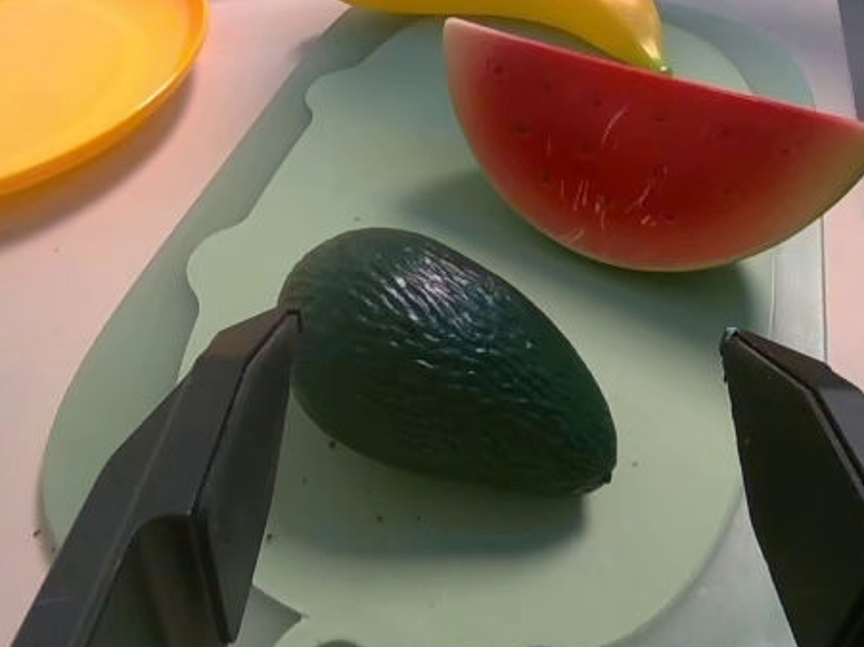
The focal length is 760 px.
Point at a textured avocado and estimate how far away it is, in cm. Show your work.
Location: (445, 358)
Edges: (283, 289), (615, 455)
Apparent size = sqrt((615 - 283)**2 + (455 - 289)**2) = 371 px
Actual size ~ 8.6 cm
Distance from the camera = focal length * actual size / apparent size = 760 * 8.6 / 371 = 17.6 cm
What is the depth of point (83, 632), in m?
0.066
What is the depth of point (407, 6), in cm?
33.9
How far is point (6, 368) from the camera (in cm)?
23.1
